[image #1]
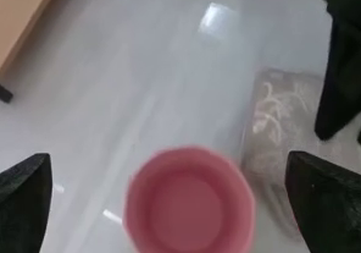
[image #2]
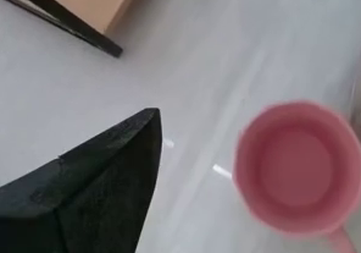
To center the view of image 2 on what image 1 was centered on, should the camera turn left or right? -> right
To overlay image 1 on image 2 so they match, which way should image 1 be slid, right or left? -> right
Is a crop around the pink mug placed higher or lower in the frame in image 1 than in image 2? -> lower
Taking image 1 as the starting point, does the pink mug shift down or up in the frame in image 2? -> up
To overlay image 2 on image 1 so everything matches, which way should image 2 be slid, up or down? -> down
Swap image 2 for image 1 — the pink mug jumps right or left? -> left
